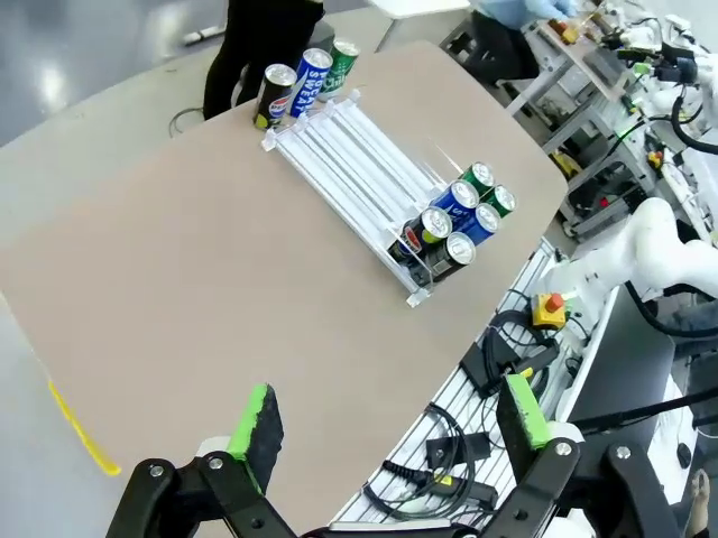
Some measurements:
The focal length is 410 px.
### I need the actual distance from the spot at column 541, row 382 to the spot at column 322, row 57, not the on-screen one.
846 mm

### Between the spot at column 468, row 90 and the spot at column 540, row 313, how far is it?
619 mm

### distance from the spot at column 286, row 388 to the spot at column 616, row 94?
2249 mm

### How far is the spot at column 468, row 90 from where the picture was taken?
1002 mm

